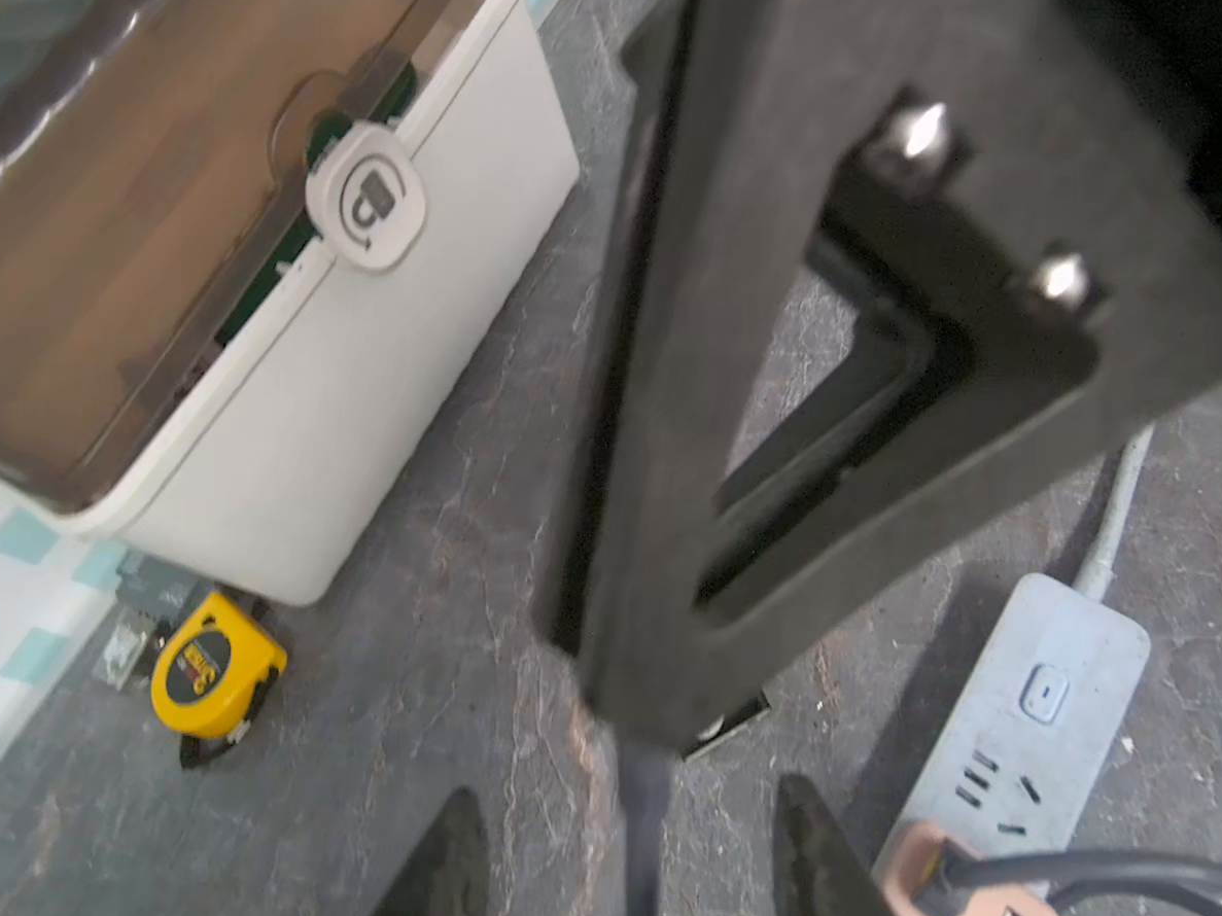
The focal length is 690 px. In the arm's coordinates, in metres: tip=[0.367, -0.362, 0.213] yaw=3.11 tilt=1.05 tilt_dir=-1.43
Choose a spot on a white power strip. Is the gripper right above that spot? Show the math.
White power strip: pixel (1011, 773)
Spot straight below the gripper: (777, 869)
Gap right in the image ≈ 0.083 m
Gap up in the image ≈ 0.024 m
Image right, in the arm's axes = (cos(yaw), sin(yaw)) = (cos(3.11), sin(3.11)) = (-1.000, 0.032)
Image up, in the arm's axes = (-sin(yaw), cos(yaw)) = (-0.032, -1.000)
Move = gap right · image right + gap up · image up = 0.083 · (-1.000, 0.032) + 0.024 · (-0.032, -1.000) = (-0.084, -0.021) m
New position = tip + move = (0.367, -0.362) + (-0.084, -0.021) = (0.283, -0.383) m
Distance to move = √((-0.084)² + (-0.021)²) = 0.087 m
Lined up (within 0.02 m)? 0.087 ≥ 0.02, so no
